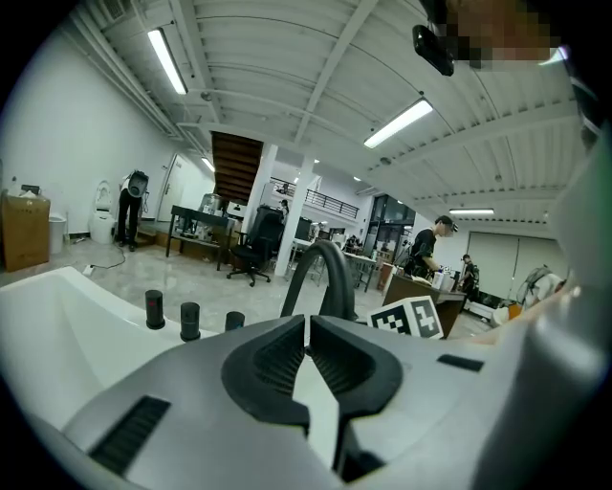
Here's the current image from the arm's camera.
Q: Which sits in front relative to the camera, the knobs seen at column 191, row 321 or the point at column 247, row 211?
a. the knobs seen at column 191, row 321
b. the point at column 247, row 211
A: a. the knobs seen at column 191, row 321
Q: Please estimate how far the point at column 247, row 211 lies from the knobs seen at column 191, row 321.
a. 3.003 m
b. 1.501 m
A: a. 3.003 m
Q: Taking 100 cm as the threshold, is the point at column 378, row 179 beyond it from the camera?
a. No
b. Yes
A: b. Yes
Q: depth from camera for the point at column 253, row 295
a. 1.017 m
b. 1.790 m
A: b. 1.790 m
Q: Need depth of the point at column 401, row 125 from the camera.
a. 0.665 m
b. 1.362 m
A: b. 1.362 m
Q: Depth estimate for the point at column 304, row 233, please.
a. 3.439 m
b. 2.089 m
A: a. 3.439 m
